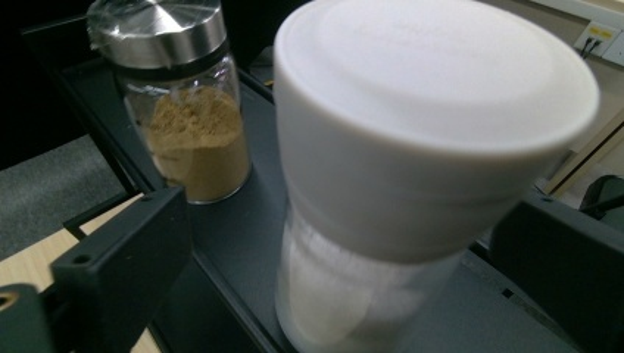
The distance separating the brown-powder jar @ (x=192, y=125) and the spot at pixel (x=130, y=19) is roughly 6 cm.
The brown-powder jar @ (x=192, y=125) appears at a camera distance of 18 cm.
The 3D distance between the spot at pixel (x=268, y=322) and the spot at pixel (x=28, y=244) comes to 137 cm.
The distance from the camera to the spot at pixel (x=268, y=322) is 17 cm.
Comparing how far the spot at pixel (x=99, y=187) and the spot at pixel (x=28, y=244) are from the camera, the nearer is the spot at pixel (x=28, y=244).
